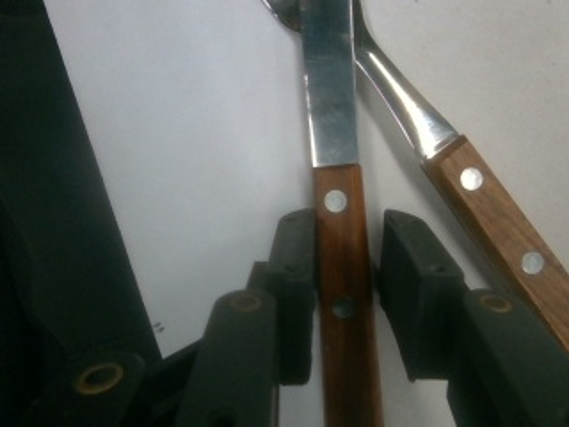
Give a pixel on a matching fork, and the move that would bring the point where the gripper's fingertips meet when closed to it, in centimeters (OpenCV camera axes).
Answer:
[505, 241], offset (4.0, 0.1, -1.5)

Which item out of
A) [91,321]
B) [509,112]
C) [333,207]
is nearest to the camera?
[333,207]

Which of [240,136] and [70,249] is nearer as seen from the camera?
[240,136]

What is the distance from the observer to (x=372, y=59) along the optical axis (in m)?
0.110

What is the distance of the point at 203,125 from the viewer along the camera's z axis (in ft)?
0.383

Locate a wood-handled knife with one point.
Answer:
[331,98]

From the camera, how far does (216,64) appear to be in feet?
0.385

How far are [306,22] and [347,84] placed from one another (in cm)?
2.1

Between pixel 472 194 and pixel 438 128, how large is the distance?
0.020 meters

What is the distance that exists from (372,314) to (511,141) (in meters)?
0.068

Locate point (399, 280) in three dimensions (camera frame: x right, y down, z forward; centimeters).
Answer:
(2.4, 1.4, 7.9)

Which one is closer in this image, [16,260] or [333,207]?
[333,207]

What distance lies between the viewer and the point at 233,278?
114mm

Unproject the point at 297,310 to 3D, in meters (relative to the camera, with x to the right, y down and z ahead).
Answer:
(0.003, 0.018, 0.071)

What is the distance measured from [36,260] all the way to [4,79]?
9.1 cm

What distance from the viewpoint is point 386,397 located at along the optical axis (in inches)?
4.25

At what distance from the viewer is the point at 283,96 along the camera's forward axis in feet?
0.378

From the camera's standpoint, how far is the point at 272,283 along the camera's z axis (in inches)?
2.79

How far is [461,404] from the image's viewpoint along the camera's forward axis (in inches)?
2.40
